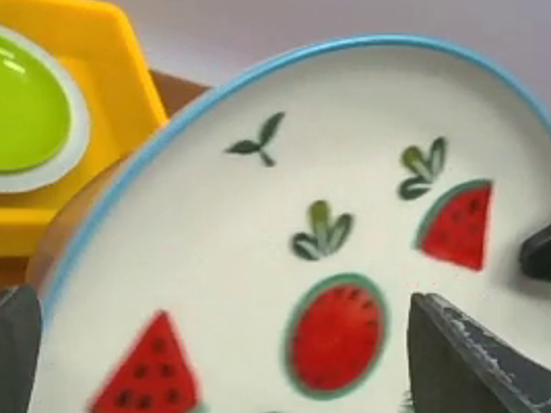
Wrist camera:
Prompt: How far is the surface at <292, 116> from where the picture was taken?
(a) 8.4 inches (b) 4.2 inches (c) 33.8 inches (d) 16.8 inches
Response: a

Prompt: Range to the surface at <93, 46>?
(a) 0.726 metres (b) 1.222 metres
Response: a

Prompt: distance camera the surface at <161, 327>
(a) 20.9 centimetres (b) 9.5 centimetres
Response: a

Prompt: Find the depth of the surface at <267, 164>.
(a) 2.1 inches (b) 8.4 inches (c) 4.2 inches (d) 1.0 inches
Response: b

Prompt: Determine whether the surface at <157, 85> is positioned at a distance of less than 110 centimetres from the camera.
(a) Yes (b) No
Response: a

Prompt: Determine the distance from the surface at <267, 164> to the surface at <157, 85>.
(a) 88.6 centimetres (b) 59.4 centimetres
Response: b

